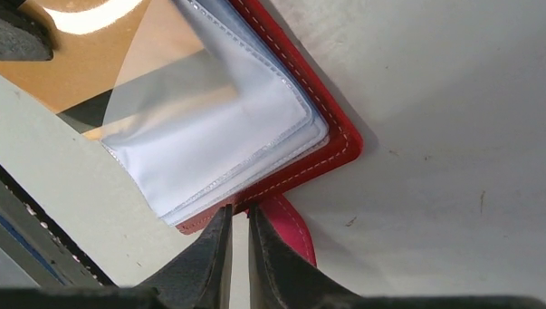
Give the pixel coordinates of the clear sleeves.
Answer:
(218,134)

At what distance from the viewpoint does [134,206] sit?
7.71 inches

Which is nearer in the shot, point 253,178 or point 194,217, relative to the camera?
point 253,178

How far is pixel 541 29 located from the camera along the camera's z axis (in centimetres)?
8.4

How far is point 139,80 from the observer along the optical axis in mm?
121

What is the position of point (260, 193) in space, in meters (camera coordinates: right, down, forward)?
(-0.005, 0.014, 0.136)

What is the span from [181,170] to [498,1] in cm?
10.1

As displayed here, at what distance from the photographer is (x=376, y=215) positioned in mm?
130

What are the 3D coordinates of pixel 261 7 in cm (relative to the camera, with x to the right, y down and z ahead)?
(-0.3, -3.8, 10.4)

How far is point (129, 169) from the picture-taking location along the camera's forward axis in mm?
147

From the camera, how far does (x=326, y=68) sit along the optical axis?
108 millimetres

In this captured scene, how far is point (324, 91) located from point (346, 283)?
84 millimetres

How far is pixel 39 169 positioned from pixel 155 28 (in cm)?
16.1

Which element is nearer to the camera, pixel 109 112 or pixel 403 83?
pixel 403 83

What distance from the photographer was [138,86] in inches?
4.84

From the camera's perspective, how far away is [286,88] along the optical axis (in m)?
0.106

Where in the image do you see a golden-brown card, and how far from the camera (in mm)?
[81,34], 114 mm

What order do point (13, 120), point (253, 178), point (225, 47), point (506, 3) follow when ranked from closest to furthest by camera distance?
point (506, 3) < point (225, 47) < point (253, 178) < point (13, 120)

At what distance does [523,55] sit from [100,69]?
0.373 ft
